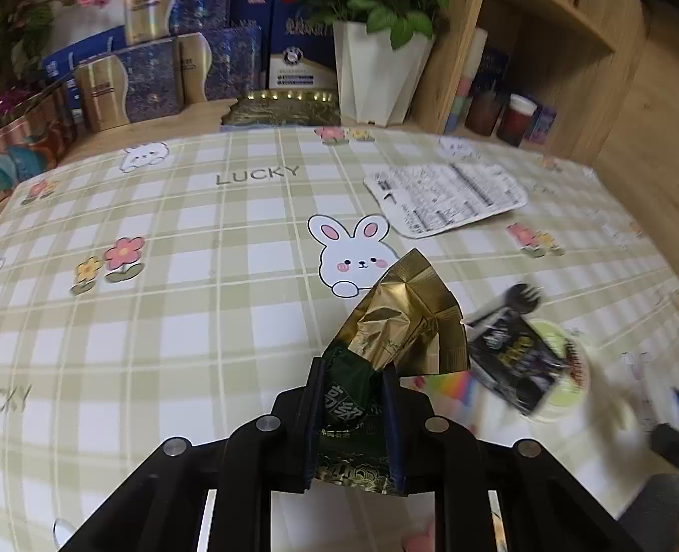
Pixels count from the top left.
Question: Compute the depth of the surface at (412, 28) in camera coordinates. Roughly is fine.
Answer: I'd say 29 cm.

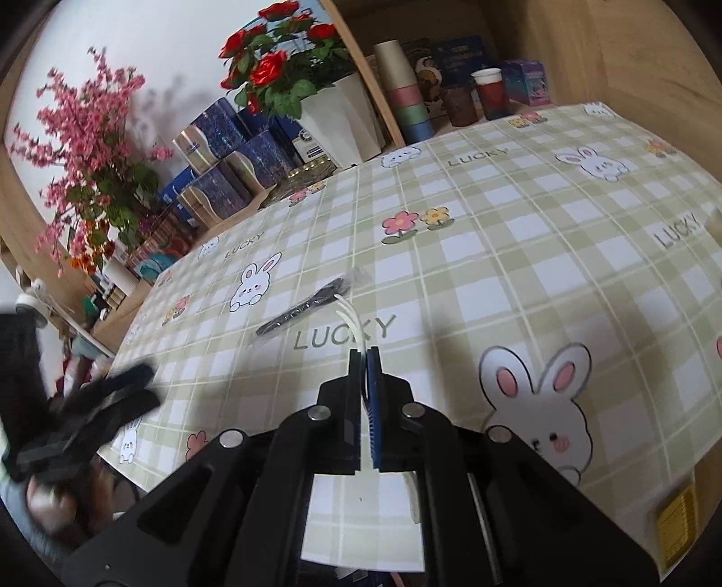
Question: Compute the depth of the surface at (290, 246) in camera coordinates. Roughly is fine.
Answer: I'd say 37 cm.

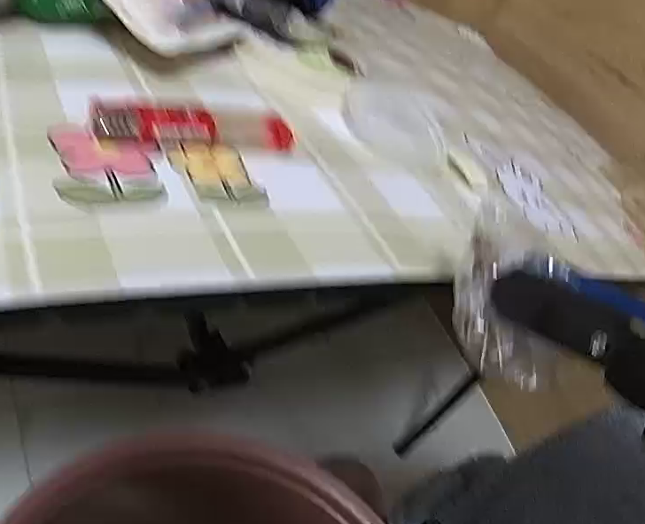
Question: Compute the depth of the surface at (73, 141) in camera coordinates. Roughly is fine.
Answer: I'd say 18 cm.

